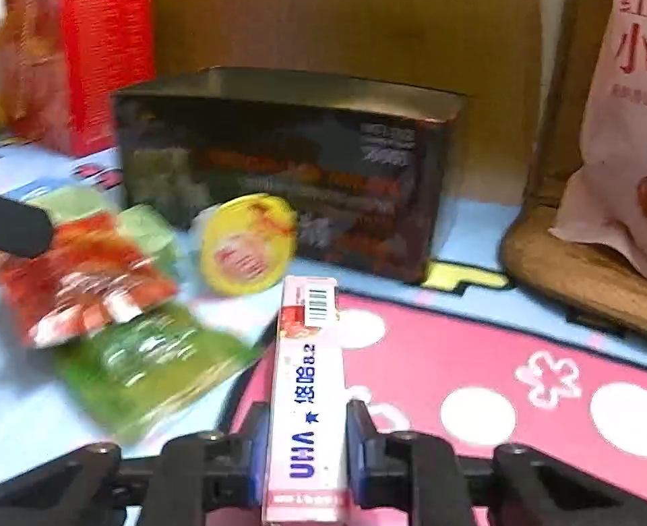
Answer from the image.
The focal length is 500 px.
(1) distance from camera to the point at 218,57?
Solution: 18.0 in
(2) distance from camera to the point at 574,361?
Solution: 7.8 in
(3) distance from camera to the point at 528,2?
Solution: 11.8 in
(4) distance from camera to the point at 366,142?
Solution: 8.9 in
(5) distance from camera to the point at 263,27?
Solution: 16.4 in
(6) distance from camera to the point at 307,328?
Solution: 6.4 in
